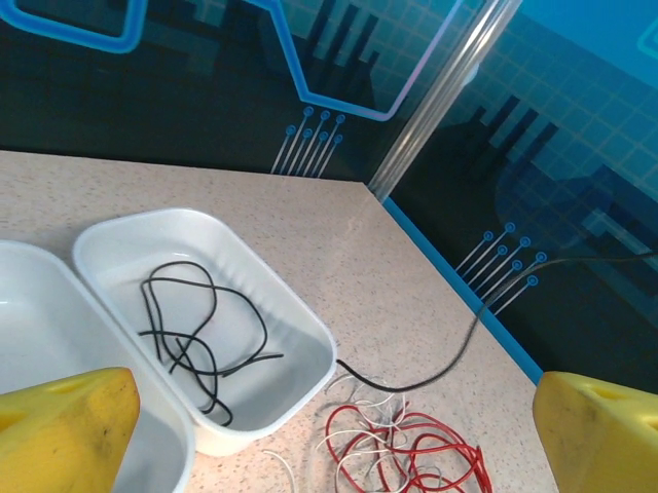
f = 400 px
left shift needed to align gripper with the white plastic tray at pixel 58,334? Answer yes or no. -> Yes
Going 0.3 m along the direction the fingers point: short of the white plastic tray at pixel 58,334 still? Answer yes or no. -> No
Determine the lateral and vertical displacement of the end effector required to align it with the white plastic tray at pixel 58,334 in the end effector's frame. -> 0.231 m to the left, then 0.143 m down
